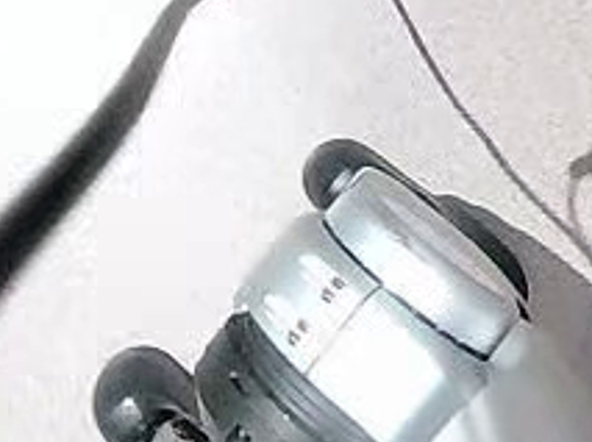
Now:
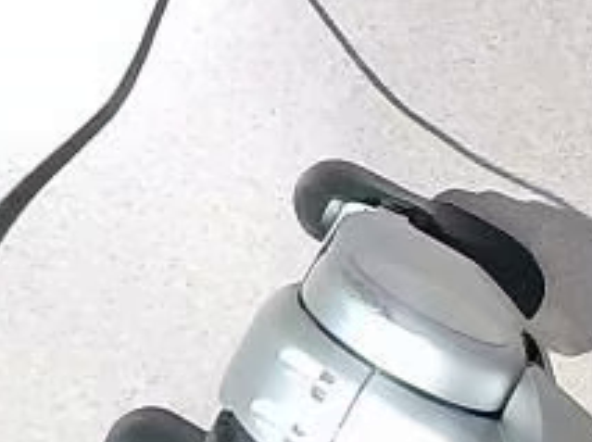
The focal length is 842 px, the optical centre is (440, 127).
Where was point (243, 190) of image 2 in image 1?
[254, 161]
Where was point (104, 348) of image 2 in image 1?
[97, 296]
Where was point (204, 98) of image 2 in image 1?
[231, 68]
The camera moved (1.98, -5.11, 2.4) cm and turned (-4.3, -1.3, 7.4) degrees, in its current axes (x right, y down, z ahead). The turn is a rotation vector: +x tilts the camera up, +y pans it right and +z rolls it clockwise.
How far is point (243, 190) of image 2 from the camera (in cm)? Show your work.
In image 1: (254, 161)
Lens distortion: small
Without the rotation = (254, 161) rotated by (4.3, 1.3, -7.4) degrees = (276, 120)
Parallax in y = 120 − 190 = -70 px
Pixels from centre = 120 − 127 = -7 px
Depth = (focal length × move down − pixels from centre × move ahead) ÷ parallax = (842 × (-5.11) − (-7) × 2.4) ÷ (-70) = (-4302.62 − (-16.8)) ÷ (-70) = -4285.82 ÷ (-70) = 61.2 cm
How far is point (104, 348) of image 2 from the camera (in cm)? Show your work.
In image 1: (97, 296)
Lens distortion: small
Without the rotation = (97, 296) rotated by (4.3, 1.3, -7.4) degrees = (144, 271)
Parallax in y = 271 − 348 = -77 px
Pixels from centre = 271 − 127 = 144 px
Depth = (focal length × move down − pixels from centre × move ahead) ÷ parallax = (842 × (-5.11) − 144 × 2.4) ÷ (-77) = (-4302.62 − 345.6) ÷ (-77) = -4648.22 ÷ (-77) = 60.4 cm
